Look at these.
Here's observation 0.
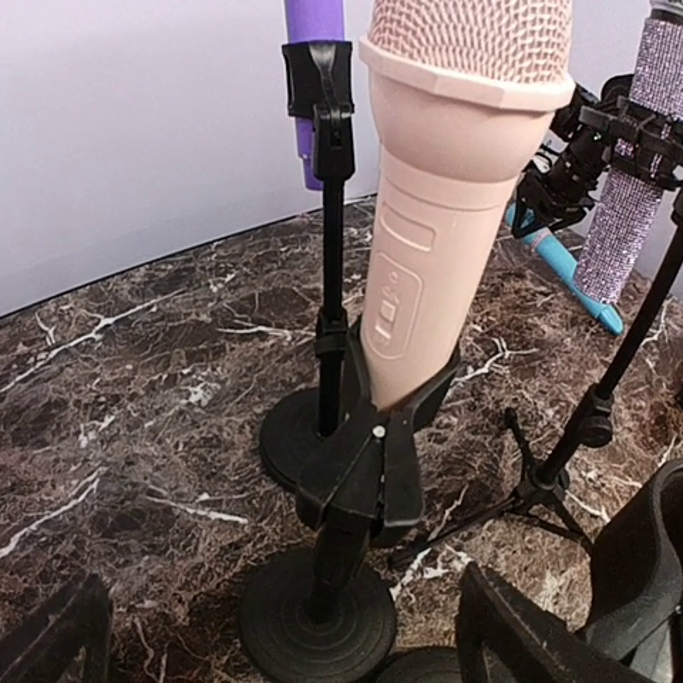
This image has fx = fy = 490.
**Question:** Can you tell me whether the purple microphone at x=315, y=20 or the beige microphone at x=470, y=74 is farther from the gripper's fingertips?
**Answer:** The purple microphone.

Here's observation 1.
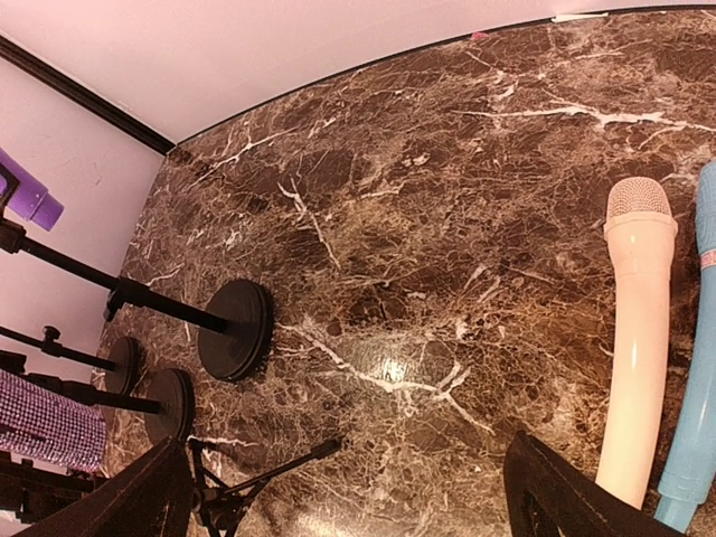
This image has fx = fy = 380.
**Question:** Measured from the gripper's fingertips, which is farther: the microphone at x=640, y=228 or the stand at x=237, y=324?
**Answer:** The stand.

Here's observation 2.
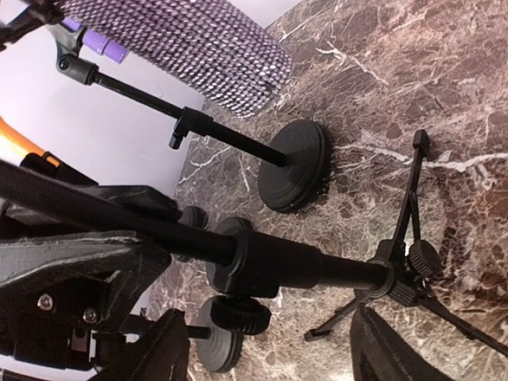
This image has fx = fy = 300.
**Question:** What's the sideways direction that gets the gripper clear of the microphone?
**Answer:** Right.

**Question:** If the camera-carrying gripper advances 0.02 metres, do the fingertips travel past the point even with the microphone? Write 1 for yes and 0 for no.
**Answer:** 0

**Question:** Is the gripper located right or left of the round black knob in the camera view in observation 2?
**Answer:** Left.

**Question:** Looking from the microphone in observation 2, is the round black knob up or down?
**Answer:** Down.

